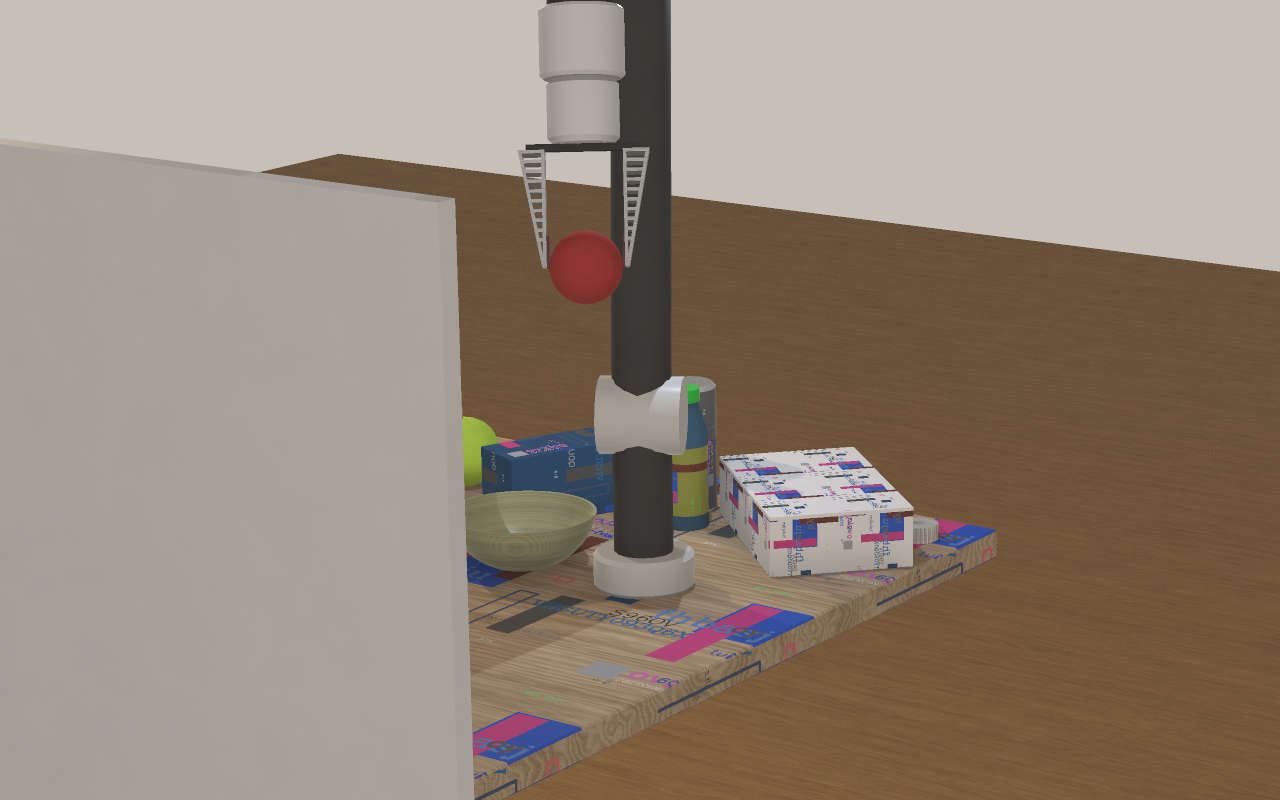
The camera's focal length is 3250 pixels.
The range from the camera to the bowl at (526,528) is 3.20 metres.
The range from the camera to the box at (815,512) is 3.08 metres.
The range from the camera to pixel (431,345) is 2.48 metres.
The range from the camera to pixel (614,61) is 2.65 metres.
The range from the camera to pixel (75,626) is 2.79 metres.
The range from the camera to pixel (9,174) is 2.72 metres.
